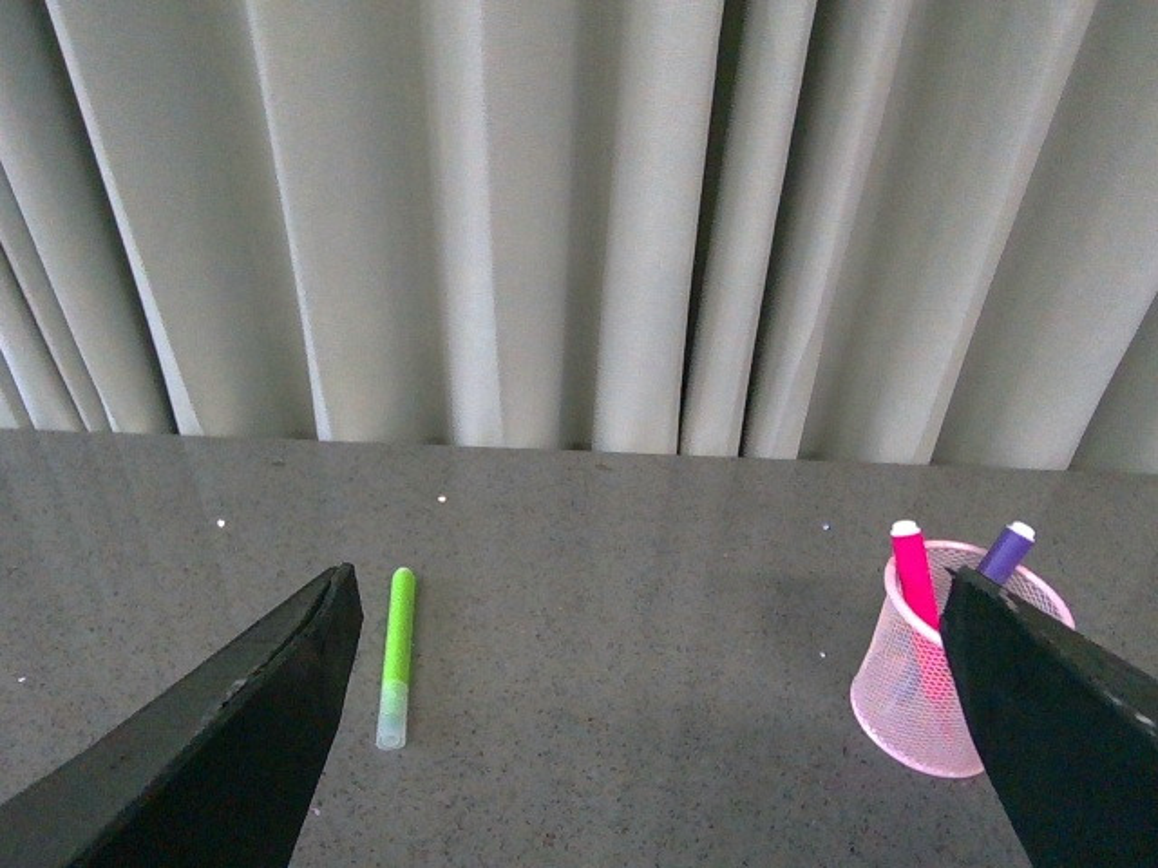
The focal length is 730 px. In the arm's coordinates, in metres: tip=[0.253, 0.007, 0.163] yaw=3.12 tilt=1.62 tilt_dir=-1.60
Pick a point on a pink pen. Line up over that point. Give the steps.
Pink pen: pixel (912, 574)
Where the gripper would land: below the image
Error right in the image ~ 0.163 m
Error up in the image ~ 0.208 m
Image right, in the arm's axes = (cos(yaw), sin(yaw)) = (cos(3.12), sin(3.12)) = (-1.000, 0.022)
Image up, in the arm's axes = (-sin(yaw), cos(yaw)) = (-0.022, -1.000)
Move = error right * image right + error up * image up = 0.163 * (-1.000, 0.022) + 0.208 * (-0.022, -1.000) = (-0.168, -0.204) m
New position = tip + move = (0.253, 0.007) + (-0.168, -0.204) = (0.085, -0.197) m
Length of the move = sqrt((-0.168)**2 + (-0.204)**2) = 0.264 m
Lined up already (within 0.02 m)? 0.264 >= 0.02, so no
